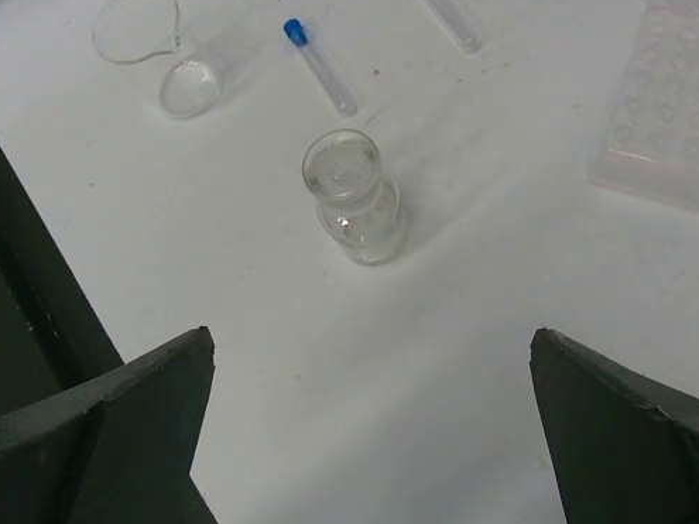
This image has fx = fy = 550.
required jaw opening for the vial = 0.041 meters
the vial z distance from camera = 0.261 meters
